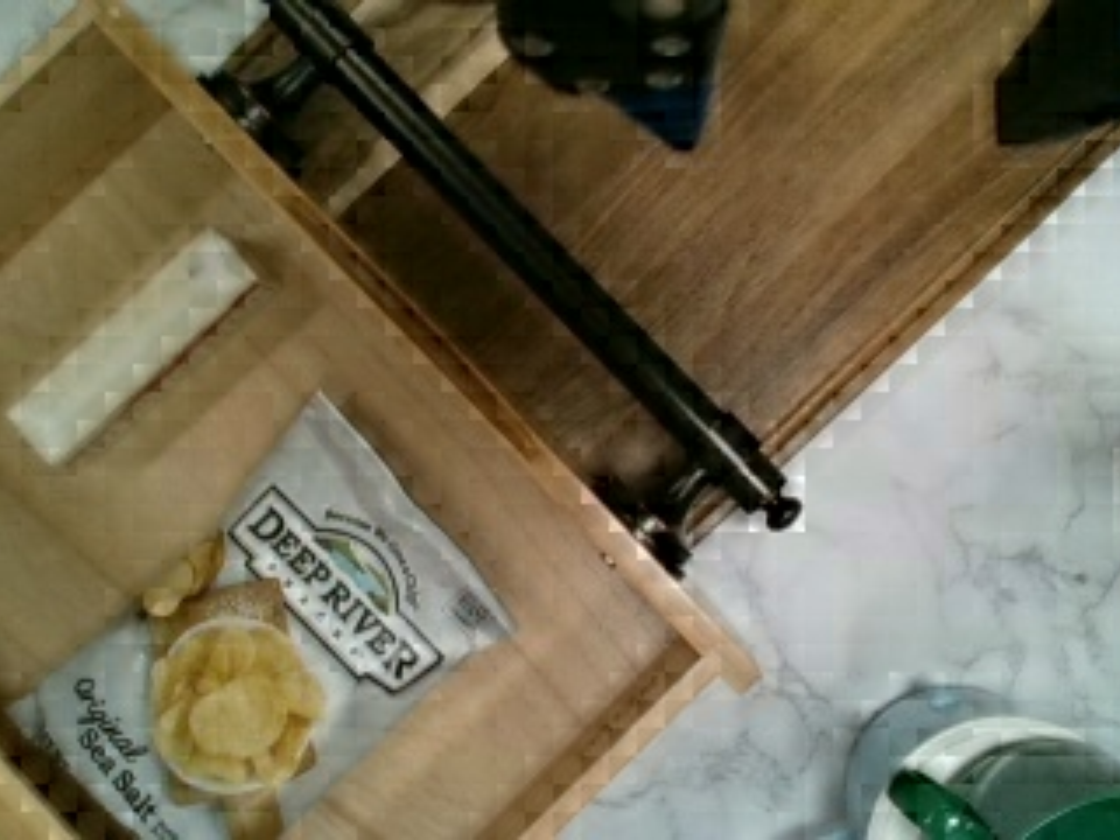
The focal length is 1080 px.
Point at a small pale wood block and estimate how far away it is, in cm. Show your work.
Location: (134, 344)
Edge pixels: (28, 445), (237, 248)
Apparent size = sqrt((237 - 28)^2 + (445 - 248)^2) = 287 px
Physical size: about 11.7 cm
Distance from the camera = focal length * physical size / apparent size = 1080 * 11.7 / 287 = 44.0 cm
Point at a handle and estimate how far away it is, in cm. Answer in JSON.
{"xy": [530, 264], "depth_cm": 42.1}
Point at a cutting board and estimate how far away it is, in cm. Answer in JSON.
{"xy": [827, 225], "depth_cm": 49.1}
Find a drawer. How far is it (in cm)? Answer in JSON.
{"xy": [1, 225], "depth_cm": 45.2}
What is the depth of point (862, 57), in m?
0.494
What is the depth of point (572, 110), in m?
0.496
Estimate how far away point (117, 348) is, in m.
0.446
